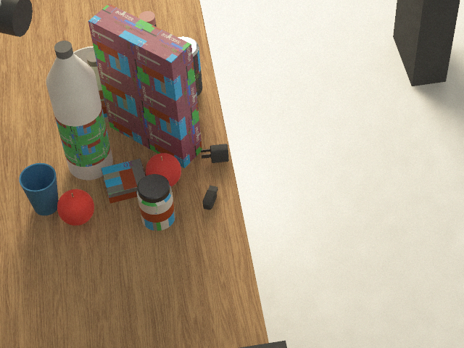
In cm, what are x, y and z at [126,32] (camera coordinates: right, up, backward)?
(-18.7, 25.0, -176.3)

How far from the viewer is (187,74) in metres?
1.775

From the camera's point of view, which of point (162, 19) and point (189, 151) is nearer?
point (189, 151)

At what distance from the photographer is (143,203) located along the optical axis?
1780 millimetres

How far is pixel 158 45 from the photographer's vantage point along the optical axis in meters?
1.739

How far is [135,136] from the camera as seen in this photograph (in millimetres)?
1969

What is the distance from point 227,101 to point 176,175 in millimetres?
1372

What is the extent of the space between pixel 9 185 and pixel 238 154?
1238mm

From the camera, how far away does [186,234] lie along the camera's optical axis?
72.12 inches

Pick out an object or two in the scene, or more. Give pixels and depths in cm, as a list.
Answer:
- plug [210, 197]: 185.9 cm
- jar [156, 202]: 177.2 cm

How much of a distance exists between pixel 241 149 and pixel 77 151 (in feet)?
4.168

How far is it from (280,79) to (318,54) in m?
0.170

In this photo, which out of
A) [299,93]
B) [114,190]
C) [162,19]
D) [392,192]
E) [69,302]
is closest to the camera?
[69,302]

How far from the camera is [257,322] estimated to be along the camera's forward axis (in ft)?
5.600

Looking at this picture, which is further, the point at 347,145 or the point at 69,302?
the point at 347,145

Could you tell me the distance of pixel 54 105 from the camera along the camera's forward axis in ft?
5.852

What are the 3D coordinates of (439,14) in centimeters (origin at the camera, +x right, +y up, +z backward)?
(62.4, 48.1, -299.3)

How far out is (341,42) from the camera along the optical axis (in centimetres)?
337.1
